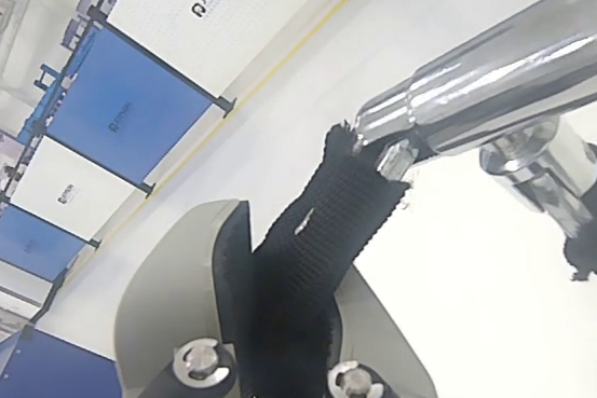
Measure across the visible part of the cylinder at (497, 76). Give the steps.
True size ≈ 1.8 cm
Edges: (480, 34), (518, 126)
Size in pixels = √((518 - 480)² + (126 - 34)²) = 100 px
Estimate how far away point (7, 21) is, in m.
4.818
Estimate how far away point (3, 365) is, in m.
1.009
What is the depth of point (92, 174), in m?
4.756
